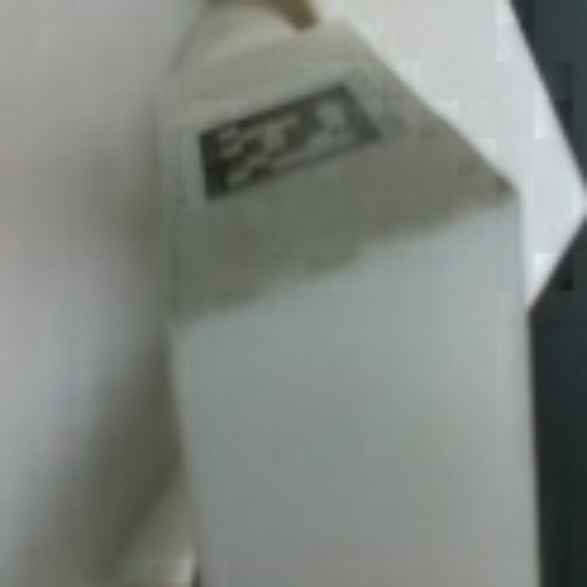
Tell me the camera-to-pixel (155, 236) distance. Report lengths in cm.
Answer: Estimated at 15.4 cm.
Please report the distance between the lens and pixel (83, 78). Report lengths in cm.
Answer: About 14.7 cm.
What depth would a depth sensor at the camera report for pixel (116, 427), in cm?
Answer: 15.9 cm.
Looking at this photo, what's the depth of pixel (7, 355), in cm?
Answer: It's 15.3 cm away.
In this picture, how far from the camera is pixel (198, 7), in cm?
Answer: It's about 14.8 cm away.
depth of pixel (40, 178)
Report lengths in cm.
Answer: About 14.8 cm.
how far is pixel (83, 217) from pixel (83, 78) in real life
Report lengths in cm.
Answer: Approximately 1.6 cm.
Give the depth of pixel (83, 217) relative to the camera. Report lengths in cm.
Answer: 15.1 cm from the camera.
